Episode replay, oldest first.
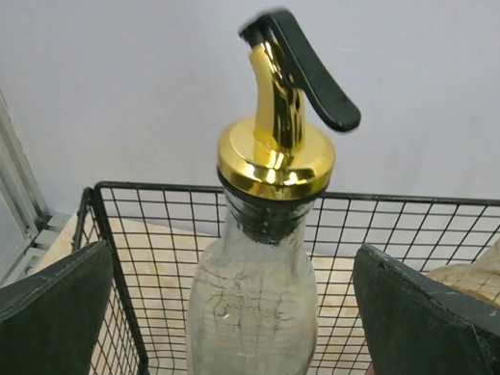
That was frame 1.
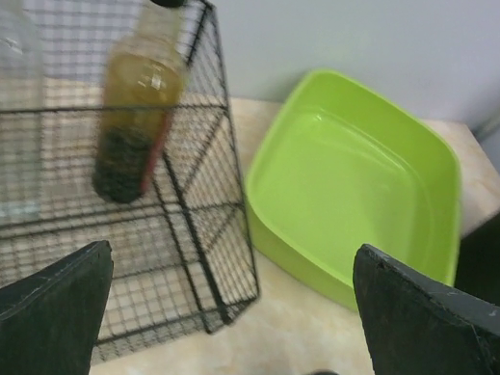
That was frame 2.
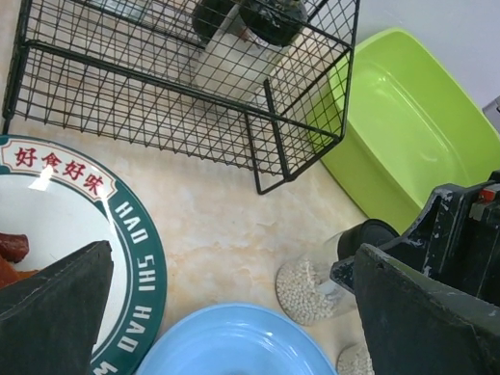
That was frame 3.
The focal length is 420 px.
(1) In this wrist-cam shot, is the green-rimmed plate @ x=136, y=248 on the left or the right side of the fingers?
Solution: left
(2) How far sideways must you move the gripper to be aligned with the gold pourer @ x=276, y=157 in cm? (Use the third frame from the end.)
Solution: right: 1.3 cm
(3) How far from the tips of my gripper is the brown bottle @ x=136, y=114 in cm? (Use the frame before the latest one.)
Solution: 22.0 cm
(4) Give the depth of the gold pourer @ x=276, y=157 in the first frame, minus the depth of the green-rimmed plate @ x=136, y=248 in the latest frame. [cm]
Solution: -20.7 cm
